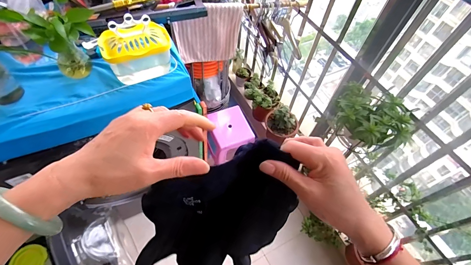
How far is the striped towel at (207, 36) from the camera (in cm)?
110.7
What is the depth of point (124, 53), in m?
0.662
